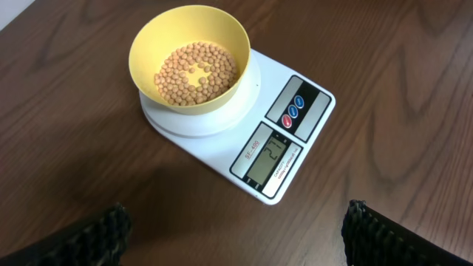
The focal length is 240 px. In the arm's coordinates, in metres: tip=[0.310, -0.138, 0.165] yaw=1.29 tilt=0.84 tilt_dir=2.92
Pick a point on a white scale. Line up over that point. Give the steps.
White scale: at (250, 139)
Going straight down, the gripper lands at: (246, 226)
Offset right in the image ~ 0.005 m
Offset up in the image ~ 0.089 m
Image right, in the arm's axes = (cos(yaw), sin(yaw)) = (cos(1.29), sin(1.29)) = (0.277, 0.961)
Image up, in the arm's axes = (-sin(yaw), cos(yaw)) = (-0.961, 0.277)
Move = offset right * image right + offset up * image up = 0.005 * (0.277, 0.961) + 0.089 * (-0.961, 0.277) = (-0.084, 0.029) m
Goal = tip + move = (0.310, -0.138) + (-0.084, 0.029) = (0.226, -0.109) m
Distance to move = sqrt((-0.084)**2 + 0.029**2) = 0.089 m
Lined up to begin with (within 0.02 m)? 0.089 >= 0.02, so no
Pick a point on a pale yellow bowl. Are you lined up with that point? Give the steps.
Pale yellow bowl: at (189, 24)
Going straight down, the gripper lands at: (246, 226)
Offset right in the image ~ -0.061 m
Offset up in the image ~ 0.208 m
Image right, in the arm's axes = (cos(yaw), sin(yaw)) = (cos(1.29), sin(1.29)) = (0.277, 0.961)
Image up, in the arm's axes = (-sin(yaw), cos(yaw)) = (-0.961, 0.277)
Move = offset right * image right + offset up * image up = -0.061 * (0.277, 0.961) + 0.208 * (-0.961, 0.277) = (-0.217, -0.001) m
Goal = tip + move = (0.310, -0.138) + (-0.217, -0.001) = (0.093, -0.139) m
Distance to move = sqrt((-0.217)**2 + (-0.001)**2) = 0.217 m
Lined up (within 0.02 m)? 0.217 >= 0.02, so no
